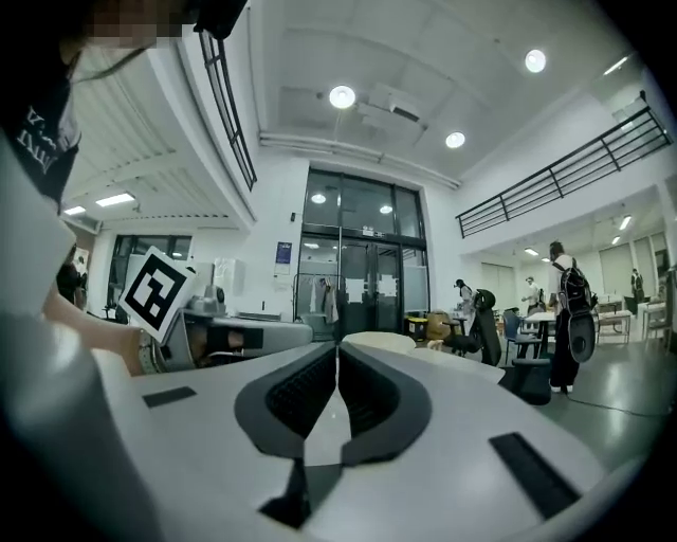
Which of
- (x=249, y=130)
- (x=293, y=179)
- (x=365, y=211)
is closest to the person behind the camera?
(x=249, y=130)

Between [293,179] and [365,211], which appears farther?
[365,211]

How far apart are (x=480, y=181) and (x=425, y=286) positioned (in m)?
3.535

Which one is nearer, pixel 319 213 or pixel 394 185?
pixel 319 213

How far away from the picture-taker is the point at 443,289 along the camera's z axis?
3.702m

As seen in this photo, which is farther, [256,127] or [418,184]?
[418,184]

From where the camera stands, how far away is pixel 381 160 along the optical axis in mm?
3823

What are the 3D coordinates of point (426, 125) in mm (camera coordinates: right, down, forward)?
(2320, -3737, 3154)

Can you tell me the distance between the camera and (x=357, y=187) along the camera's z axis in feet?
13.551

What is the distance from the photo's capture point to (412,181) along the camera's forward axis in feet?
13.820

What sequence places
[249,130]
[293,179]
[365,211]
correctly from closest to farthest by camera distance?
[249,130] < [293,179] < [365,211]

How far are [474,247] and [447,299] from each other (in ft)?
5.523

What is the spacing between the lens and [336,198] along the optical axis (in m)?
3.903

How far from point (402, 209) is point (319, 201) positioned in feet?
7.888

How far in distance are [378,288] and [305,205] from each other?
2593 mm

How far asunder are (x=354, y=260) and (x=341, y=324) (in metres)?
1.441

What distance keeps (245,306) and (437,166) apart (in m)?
6.495

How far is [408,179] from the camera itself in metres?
4.213

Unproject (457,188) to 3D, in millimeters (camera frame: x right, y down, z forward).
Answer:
(3895, -2539, 4329)

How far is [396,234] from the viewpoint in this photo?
13.308 ft

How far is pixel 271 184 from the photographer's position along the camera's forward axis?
3.261 metres

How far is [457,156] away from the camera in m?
3.691

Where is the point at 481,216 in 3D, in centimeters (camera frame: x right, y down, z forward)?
(397.3, -137.7, 353.1)
